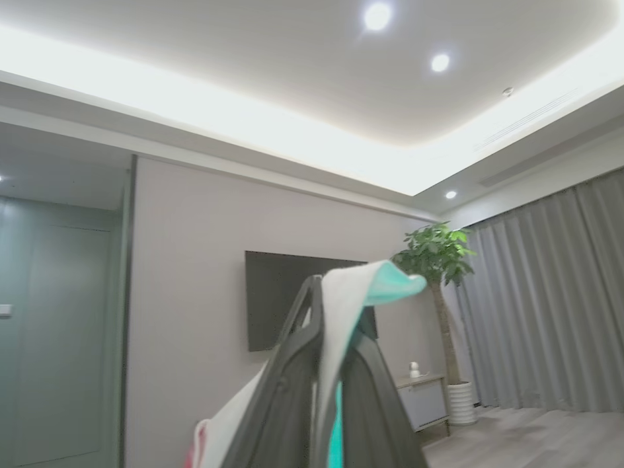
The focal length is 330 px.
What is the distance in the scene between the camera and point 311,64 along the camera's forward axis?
6.750 feet

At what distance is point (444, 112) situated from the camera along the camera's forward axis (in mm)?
2597

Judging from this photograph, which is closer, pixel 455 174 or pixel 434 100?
pixel 434 100

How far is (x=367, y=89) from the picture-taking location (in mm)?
2297

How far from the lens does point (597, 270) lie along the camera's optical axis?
269.7 cm

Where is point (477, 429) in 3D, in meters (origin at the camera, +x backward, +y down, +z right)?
(-2.570, 1.660, 1.408)

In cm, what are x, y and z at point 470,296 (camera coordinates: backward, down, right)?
(-362.7, 71.8, 181.9)

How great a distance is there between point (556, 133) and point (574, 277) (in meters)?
1.306

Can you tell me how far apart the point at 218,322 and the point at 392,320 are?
161.5 centimetres

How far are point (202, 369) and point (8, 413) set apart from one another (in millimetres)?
1380

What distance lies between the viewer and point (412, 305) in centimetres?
310.3

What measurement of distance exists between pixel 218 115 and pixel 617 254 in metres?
3.392

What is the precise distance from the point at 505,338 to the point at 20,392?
4166 millimetres

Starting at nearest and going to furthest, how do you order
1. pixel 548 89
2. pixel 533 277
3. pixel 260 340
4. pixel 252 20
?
pixel 252 20 → pixel 260 340 → pixel 548 89 → pixel 533 277

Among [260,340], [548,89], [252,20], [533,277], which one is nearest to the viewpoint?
[252,20]

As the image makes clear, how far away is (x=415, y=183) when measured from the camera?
3.402 metres

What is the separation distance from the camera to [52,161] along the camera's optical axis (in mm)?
2197

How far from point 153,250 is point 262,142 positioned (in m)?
1.099

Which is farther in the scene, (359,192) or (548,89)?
(359,192)

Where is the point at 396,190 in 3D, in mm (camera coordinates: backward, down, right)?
(-3265, -428, 849)

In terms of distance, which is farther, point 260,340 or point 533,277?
point 533,277

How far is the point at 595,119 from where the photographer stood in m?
2.514

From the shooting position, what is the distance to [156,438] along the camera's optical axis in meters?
1.645
